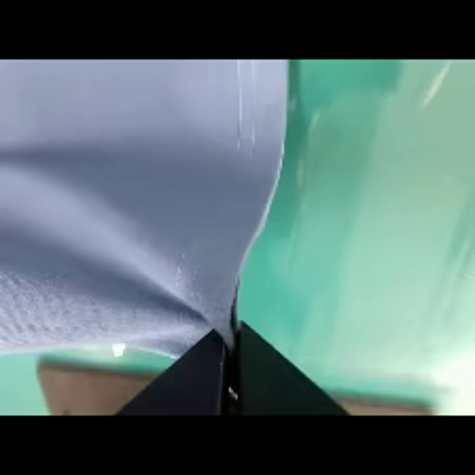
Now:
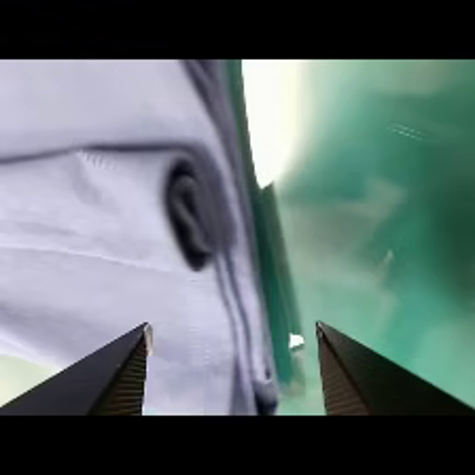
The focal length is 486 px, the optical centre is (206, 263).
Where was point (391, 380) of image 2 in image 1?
on the gripper
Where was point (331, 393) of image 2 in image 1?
on the gripper
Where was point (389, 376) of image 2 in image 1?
on the gripper
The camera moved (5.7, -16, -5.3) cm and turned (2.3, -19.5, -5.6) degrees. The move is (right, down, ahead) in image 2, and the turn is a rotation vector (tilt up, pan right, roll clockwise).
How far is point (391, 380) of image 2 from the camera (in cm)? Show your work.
Match in image 1: it moves with the camera, so can't triangulate
Depth ≈ 12.5 cm
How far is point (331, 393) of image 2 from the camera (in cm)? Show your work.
Match in image 1: it moves with the camera, so can't triangulate
Depth ≈ 16.0 cm
